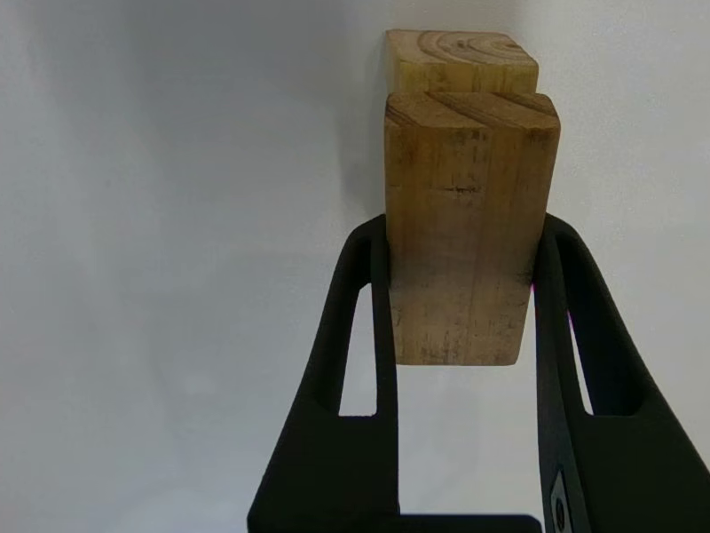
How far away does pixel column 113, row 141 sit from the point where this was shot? Approx. 7.9 in.
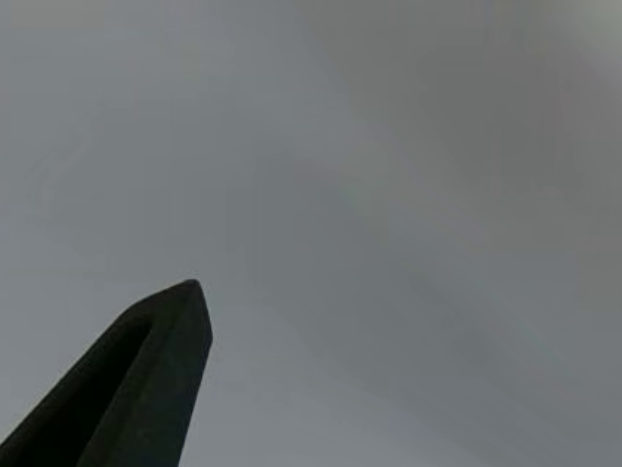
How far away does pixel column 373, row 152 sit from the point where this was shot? Approx. 13.0 in.
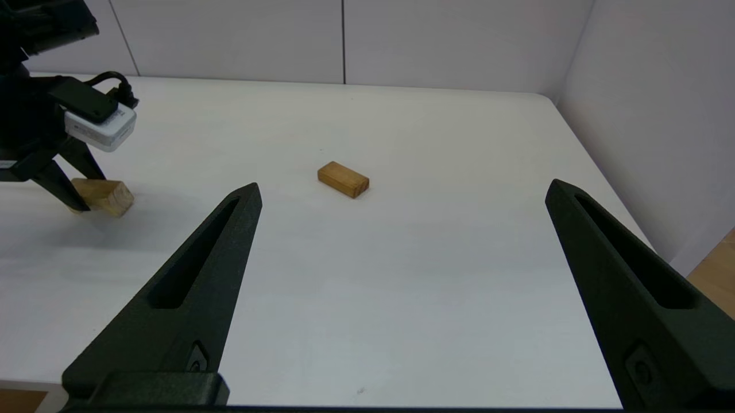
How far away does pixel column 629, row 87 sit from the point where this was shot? Approx. 18.4 in.
